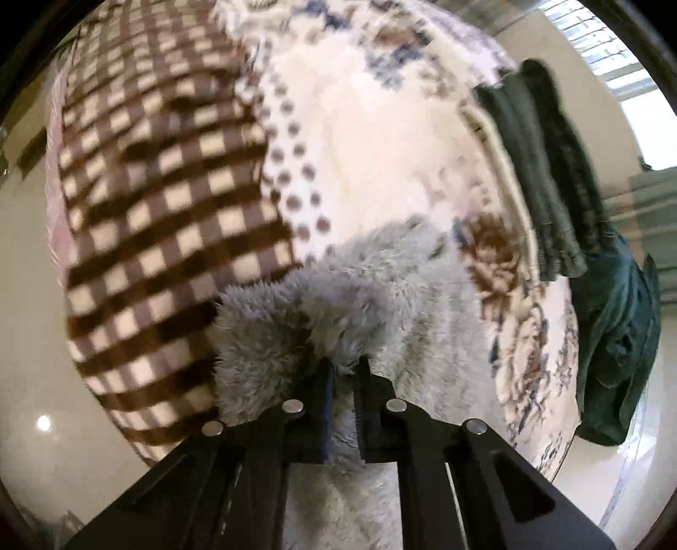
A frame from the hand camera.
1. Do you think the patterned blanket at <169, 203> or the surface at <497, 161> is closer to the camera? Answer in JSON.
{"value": "patterned blanket at <169, 203>"}
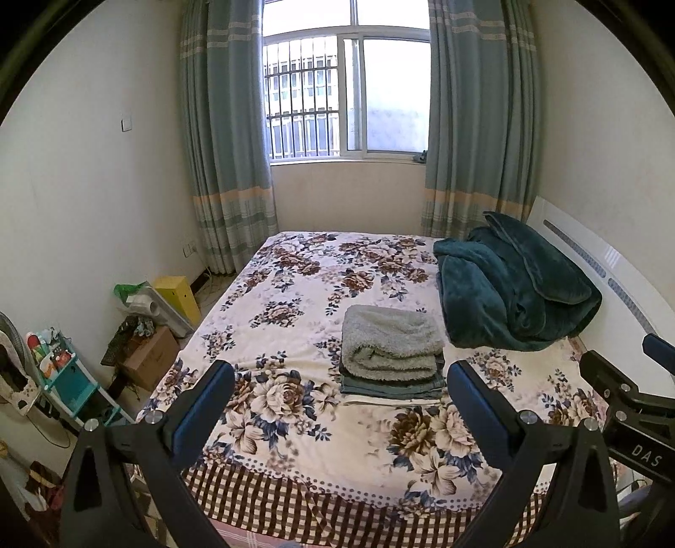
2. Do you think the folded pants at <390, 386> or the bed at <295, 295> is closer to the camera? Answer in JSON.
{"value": "folded pants"}
